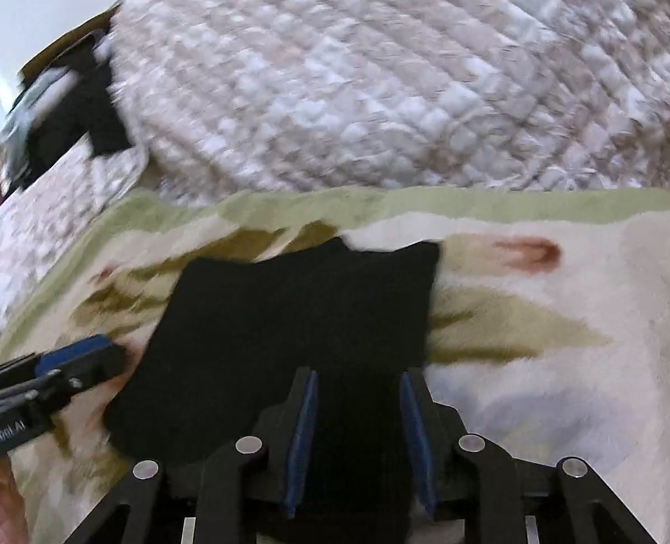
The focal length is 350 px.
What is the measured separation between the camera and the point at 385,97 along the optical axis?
0.340m

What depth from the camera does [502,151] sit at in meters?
0.319

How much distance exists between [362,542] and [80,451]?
0.856 ft

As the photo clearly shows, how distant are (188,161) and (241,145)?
107 mm

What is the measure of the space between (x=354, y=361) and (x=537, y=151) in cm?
29.6

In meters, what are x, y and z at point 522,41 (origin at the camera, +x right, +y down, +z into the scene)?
(0.170, -0.221, 0.236)

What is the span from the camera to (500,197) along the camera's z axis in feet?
0.994

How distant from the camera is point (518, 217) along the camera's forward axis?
0.271 metres

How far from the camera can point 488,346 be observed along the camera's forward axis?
7.21 inches

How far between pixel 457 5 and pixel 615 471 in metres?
0.394

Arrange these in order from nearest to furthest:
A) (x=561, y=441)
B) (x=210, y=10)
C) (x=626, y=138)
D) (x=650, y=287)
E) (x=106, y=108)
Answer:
1. (x=561, y=441)
2. (x=650, y=287)
3. (x=626, y=138)
4. (x=210, y=10)
5. (x=106, y=108)

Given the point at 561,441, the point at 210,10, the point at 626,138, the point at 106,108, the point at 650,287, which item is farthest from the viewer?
the point at 106,108

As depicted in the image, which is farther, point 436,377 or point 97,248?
point 97,248

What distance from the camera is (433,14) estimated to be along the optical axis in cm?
27.3

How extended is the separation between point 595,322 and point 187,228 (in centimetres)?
41.0

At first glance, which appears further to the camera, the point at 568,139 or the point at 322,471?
the point at 568,139

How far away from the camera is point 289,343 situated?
198 mm

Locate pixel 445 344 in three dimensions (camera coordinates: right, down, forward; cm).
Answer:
(6.7, 4.4, 19.8)

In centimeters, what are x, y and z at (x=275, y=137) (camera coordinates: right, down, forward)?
(-7.8, -17.2, 41.6)

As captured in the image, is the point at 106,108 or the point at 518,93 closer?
the point at 518,93

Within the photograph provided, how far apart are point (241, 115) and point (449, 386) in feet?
1.358

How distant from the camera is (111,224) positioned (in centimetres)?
44.3

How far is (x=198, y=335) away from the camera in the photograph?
22.1cm
